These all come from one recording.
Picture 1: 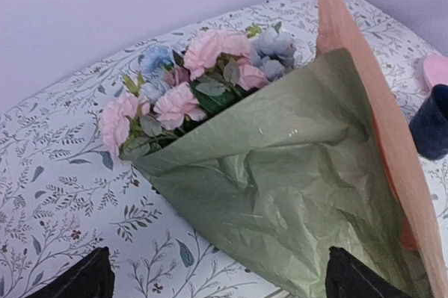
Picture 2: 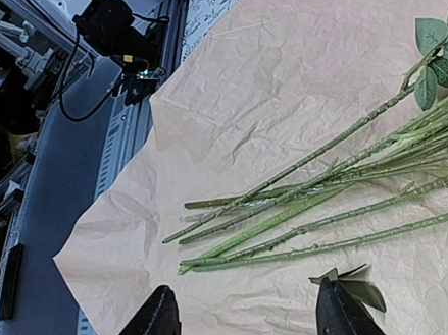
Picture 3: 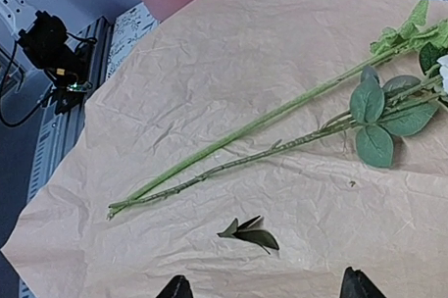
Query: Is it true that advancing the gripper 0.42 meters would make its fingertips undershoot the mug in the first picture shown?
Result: No
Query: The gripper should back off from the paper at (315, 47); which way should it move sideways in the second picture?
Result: Left
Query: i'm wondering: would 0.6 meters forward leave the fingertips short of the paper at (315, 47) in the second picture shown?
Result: No
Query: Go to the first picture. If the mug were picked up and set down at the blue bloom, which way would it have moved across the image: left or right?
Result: Left
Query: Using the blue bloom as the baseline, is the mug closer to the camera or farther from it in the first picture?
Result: Closer
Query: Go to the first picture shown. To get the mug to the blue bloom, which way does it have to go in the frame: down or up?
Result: Up
